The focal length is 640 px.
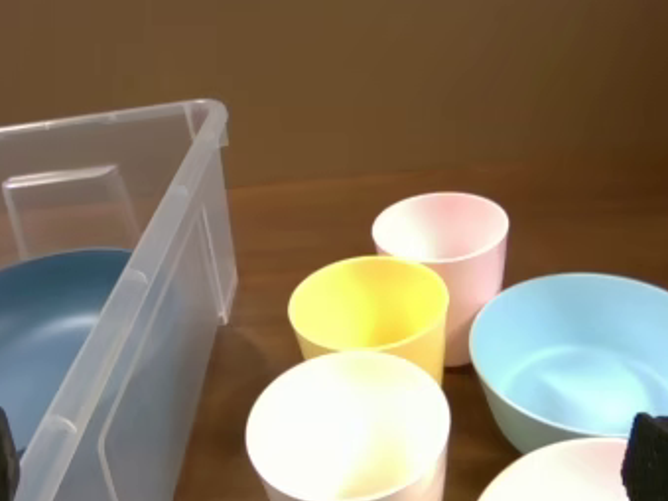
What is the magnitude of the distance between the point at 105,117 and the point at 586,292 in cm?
33.7

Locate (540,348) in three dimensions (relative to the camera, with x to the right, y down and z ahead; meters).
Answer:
(0.119, 0.055, 0.370)

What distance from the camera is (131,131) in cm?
44.4

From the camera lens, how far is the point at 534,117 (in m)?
0.588

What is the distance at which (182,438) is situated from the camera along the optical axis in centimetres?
34.3

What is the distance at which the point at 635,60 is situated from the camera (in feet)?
1.819

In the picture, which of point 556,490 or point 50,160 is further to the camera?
point 50,160

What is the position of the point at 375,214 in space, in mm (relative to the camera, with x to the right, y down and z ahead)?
(36, -32, 554)

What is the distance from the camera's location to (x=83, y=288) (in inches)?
17.50

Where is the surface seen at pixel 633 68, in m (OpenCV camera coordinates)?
(0.268, -0.163, 0.559)

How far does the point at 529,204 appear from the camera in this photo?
533 mm

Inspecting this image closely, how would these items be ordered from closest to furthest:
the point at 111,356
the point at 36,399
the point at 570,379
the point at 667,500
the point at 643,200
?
the point at 667,500, the point at 111,356, the point at 570,379, the point at 36,399, the point at 643,200

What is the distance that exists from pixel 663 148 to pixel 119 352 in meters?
0.540

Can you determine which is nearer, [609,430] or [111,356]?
[111,356]

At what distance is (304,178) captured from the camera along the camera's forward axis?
2.080 feet

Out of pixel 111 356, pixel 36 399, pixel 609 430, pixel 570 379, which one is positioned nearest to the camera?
pixel 111 356

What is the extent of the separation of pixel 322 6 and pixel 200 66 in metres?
0.125

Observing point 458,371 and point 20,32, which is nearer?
point 458,371

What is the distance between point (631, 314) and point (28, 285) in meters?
0.381

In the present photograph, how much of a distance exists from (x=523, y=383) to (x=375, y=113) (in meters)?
0.318

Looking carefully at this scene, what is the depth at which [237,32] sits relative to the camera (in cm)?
55.9

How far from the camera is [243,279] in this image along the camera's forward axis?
496 millimetres

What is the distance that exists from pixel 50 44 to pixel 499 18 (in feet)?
1.331
